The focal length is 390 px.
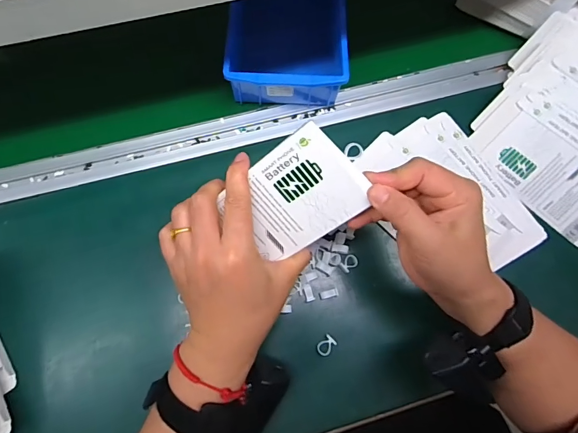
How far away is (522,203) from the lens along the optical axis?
0.430 meters

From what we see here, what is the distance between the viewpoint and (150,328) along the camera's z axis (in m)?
0.395

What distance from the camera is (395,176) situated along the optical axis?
0.914 ft

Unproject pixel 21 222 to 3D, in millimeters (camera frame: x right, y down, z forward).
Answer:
(-281, 4, 402)

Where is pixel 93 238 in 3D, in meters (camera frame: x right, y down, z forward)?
(-0.204, 0.020, 0.401)

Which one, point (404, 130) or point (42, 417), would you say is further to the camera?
point (404, 130)

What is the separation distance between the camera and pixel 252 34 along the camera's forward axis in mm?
453

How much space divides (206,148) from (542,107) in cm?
37.4

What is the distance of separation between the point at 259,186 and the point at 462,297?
0.167 metres

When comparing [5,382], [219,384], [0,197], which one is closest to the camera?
[219,384]

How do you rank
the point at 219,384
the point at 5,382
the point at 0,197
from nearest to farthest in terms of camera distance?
the point at 219,384
the point at 5,382
the point at 0,197

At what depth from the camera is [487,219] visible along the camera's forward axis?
16.59 inches

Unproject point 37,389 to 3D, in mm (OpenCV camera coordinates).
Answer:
(-231, 156, 367)

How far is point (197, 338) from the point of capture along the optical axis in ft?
0.960

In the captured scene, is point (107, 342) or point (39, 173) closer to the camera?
point (107, 342)

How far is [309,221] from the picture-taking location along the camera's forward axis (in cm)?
30.2

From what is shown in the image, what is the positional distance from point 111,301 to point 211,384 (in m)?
0.166

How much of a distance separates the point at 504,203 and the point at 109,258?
1.382 ft

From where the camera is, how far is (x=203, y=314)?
28.4 centimetres

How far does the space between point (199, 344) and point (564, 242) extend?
39.1 centimetres

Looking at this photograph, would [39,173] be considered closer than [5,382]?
No

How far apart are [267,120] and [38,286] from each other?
0.976 ft

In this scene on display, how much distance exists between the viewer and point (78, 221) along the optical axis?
0.402 m
